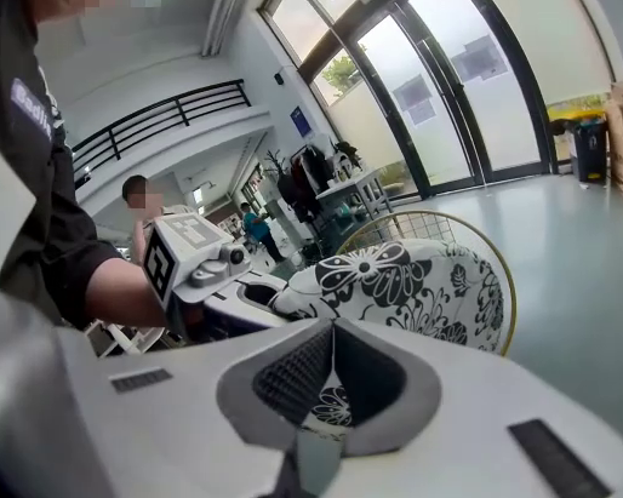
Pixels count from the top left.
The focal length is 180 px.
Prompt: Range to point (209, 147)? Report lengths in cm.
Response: approx. 246.0 cm

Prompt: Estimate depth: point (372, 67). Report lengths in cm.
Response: approx. 154.0 cm

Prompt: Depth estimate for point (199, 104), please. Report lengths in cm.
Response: approx. 249.1 cm

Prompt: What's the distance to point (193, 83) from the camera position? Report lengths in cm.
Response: approx. 238.3 cm

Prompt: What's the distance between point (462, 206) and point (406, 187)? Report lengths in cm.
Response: approx. 98.5 cm

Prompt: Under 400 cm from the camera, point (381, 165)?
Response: yes

